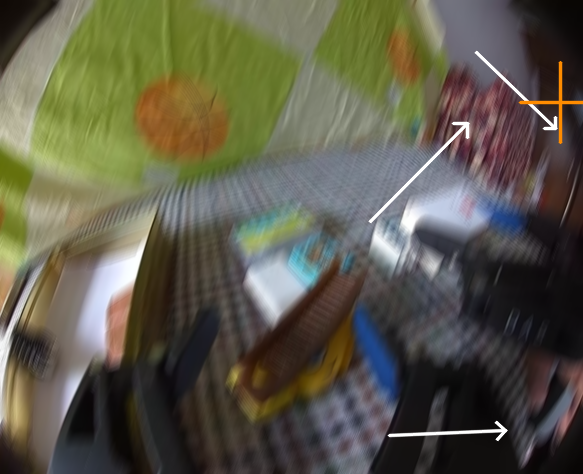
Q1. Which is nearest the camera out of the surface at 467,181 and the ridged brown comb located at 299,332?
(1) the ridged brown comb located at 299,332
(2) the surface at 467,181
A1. 1

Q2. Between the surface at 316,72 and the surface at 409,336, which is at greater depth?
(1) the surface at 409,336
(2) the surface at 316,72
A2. 2

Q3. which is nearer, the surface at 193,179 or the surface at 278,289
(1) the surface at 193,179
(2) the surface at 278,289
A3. 2

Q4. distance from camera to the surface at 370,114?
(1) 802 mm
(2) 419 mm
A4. 2

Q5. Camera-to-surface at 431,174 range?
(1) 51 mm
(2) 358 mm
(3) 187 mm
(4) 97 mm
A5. 2

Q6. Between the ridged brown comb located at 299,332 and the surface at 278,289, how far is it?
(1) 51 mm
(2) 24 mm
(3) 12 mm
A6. 1

